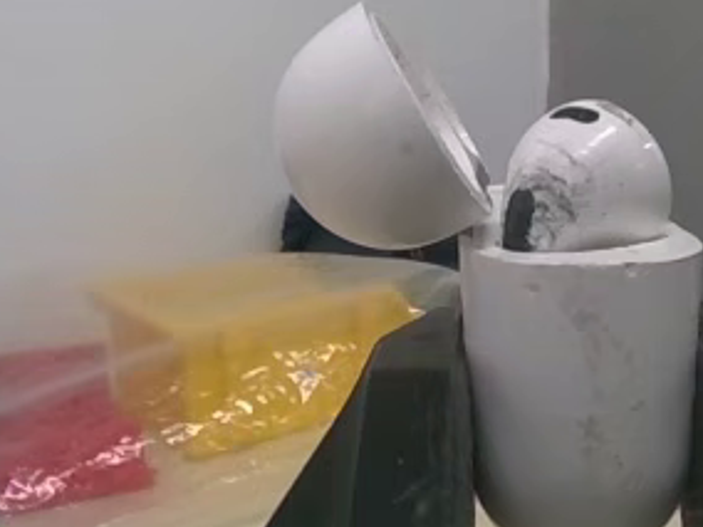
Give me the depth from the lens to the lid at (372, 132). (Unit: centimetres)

7.9 centimetres

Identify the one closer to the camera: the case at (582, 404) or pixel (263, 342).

the case at (582, 404)

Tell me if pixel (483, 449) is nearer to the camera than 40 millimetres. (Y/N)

N

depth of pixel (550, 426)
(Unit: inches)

3.0 inches

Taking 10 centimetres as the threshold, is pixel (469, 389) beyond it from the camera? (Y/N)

N

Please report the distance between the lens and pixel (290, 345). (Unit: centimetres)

52.3 centimetres

